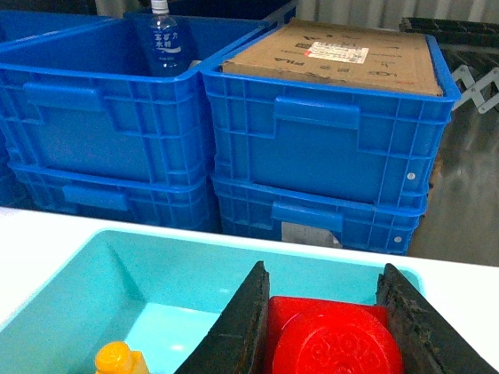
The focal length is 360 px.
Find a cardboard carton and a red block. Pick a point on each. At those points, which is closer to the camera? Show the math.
Cardboard carton: pixel (342, 55), depth ≈ 58.6 cm
Red block: pixel (333, 348), depth ≈ 6.9 cm
Depths: 6.9 < 58.6
Closer to the camera: red block
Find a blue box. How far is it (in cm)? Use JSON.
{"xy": [133, 278], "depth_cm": 38.7}
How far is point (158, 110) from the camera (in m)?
0.447
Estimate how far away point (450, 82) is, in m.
0.461
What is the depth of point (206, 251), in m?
0.352
